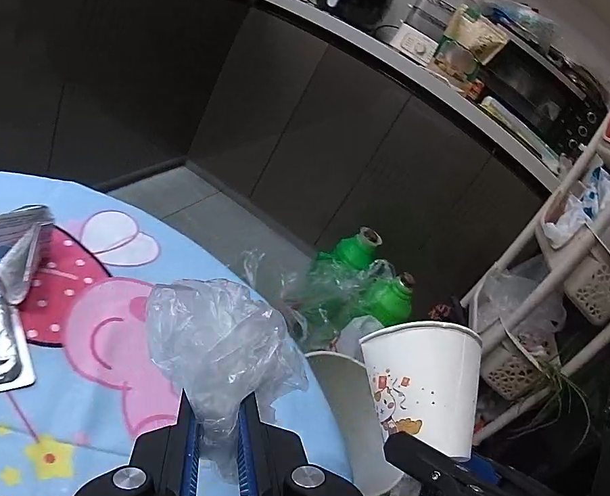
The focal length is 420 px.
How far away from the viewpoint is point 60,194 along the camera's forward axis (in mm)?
357

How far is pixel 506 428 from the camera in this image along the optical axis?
902 mm

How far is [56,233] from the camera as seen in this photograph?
0.32 m

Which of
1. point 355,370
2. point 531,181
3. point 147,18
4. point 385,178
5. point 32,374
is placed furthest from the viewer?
point 385,178

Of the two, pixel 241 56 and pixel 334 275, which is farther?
pixel 241 56

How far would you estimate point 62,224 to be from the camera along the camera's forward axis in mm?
329

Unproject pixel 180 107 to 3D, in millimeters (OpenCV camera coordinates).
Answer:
(-409, -497, 1347)

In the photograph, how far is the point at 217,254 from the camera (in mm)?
1319

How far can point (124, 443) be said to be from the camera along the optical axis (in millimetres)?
222

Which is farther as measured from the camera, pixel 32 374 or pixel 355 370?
pixel 355 370

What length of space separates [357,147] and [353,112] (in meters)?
0.11

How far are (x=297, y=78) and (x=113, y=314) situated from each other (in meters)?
1.21

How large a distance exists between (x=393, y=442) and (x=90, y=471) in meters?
0.18

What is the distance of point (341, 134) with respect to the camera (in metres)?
1.34

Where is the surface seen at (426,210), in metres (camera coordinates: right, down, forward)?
(0.400, -0.129, 1.320)

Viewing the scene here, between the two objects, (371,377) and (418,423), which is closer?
(418,423)

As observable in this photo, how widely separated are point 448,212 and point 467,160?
18.2 centimetres

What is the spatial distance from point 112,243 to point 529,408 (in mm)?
953

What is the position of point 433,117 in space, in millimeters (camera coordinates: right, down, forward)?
(407, -405, 1205)

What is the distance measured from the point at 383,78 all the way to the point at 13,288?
1.22 metres

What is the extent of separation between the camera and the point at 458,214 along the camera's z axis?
50.46 inches

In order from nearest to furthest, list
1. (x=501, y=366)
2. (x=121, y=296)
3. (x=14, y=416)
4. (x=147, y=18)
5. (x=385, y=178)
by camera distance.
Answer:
1. (x=14, y=416)
2. (x=121, y=296)
3. (x=501, y=366)
4. (x=147, y=18)
5. (x=385, y=178)

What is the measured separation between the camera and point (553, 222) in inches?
35.02
